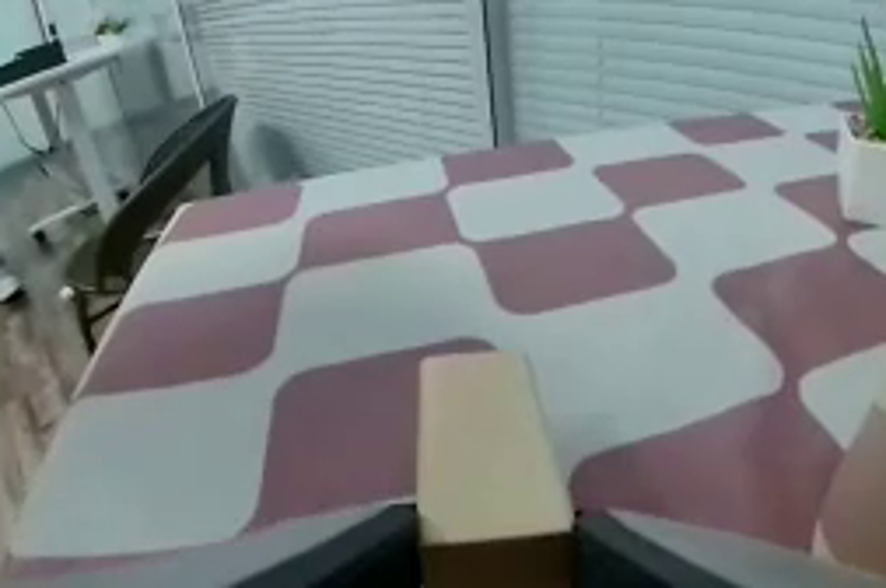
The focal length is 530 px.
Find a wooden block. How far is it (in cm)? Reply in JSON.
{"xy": [488, 481], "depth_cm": 11.6}
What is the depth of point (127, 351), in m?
0.202
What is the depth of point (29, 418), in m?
1.178
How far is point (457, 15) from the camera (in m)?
0.724
